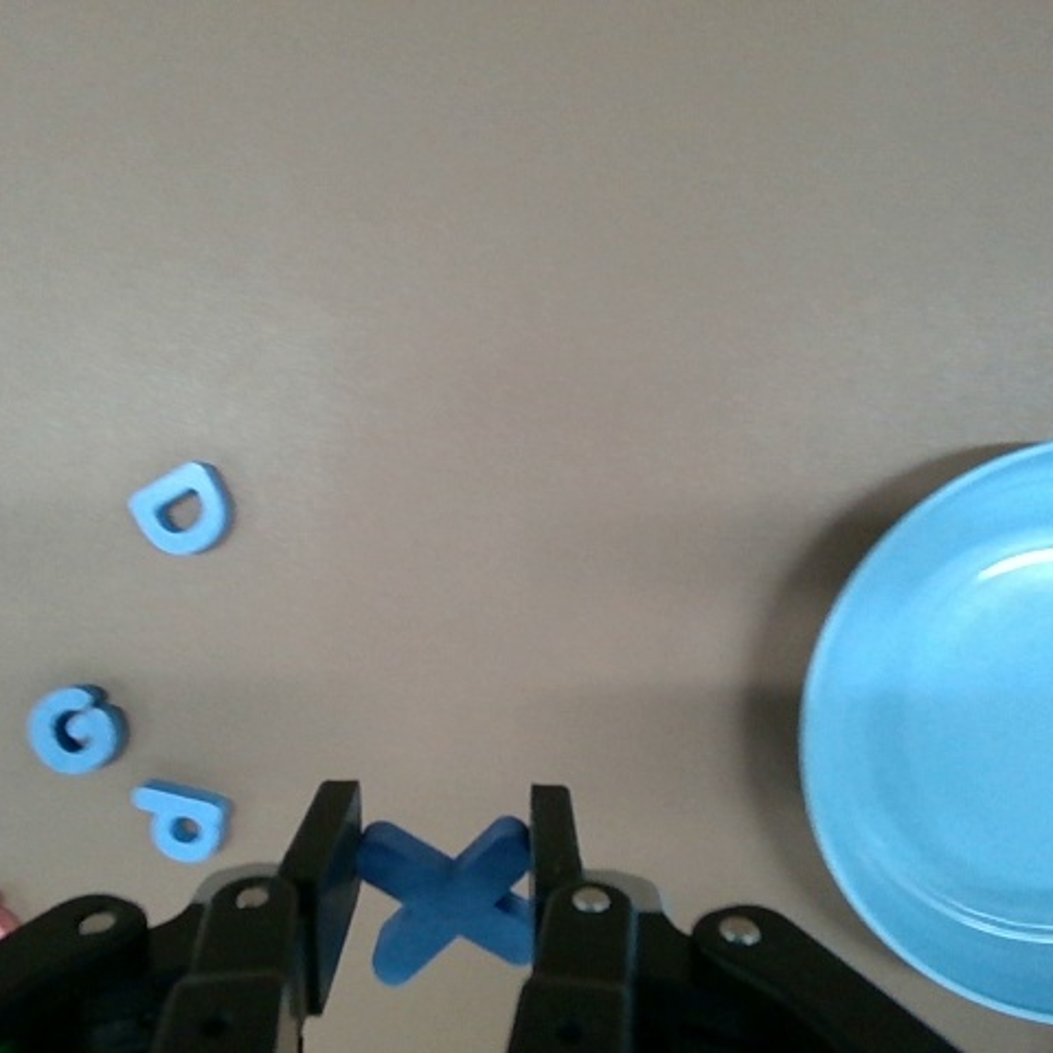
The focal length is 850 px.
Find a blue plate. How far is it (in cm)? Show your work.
Pixel: (999, 711)
Endpoints: (995, 461), (995, 1005)
Apparent size = 1005 - 461 = 544 px
Real size ≈ 17.5 cm
Distance from the camera = focal length × real size / apparent size = 850 × 17.5 / 544 = 27.3 cm
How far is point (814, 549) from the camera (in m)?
0.29
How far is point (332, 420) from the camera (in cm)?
29.0
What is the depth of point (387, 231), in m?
0.28
